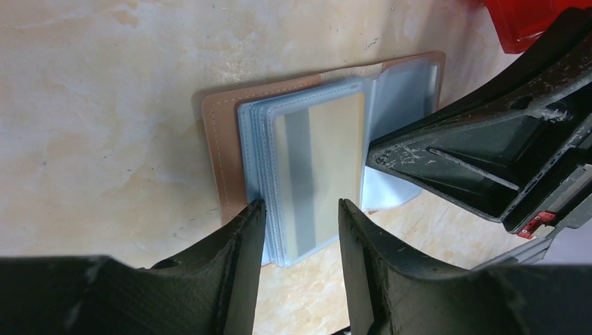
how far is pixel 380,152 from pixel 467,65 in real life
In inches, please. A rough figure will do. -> 4
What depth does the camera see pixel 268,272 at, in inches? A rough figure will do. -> 7
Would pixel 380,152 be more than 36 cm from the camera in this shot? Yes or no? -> no
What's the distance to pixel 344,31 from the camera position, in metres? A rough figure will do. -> 0.15
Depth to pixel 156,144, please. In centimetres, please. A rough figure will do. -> 12
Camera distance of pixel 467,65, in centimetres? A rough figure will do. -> 22
